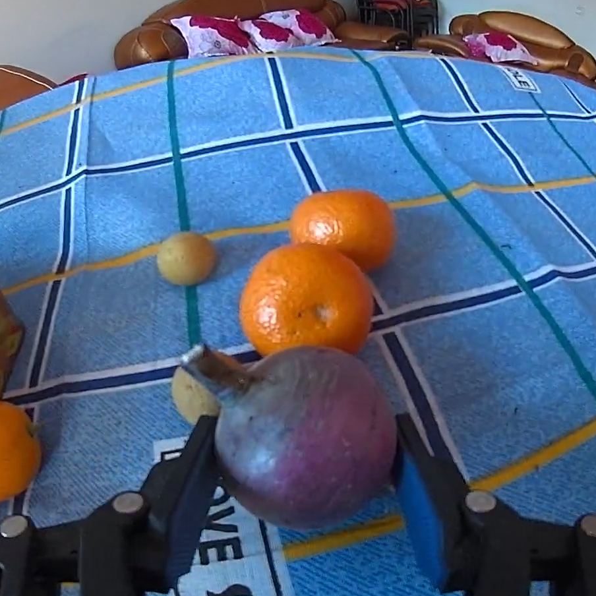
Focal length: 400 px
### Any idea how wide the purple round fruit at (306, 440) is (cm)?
about 4.5 cm

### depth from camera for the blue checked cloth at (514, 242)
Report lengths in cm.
about 19.3 cm

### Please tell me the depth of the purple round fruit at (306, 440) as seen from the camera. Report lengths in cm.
about 8.7 cm

